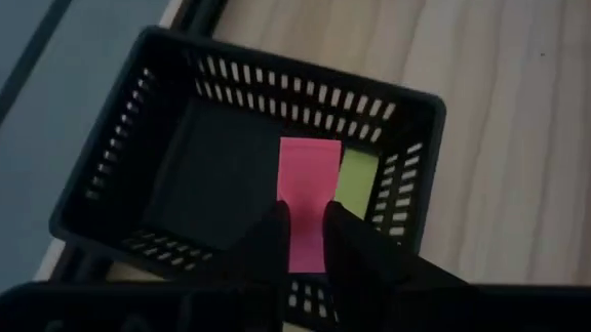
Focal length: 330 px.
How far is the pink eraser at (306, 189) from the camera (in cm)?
10.0
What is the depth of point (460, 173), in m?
0.191
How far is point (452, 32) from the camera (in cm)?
21.6
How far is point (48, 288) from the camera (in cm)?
3.5
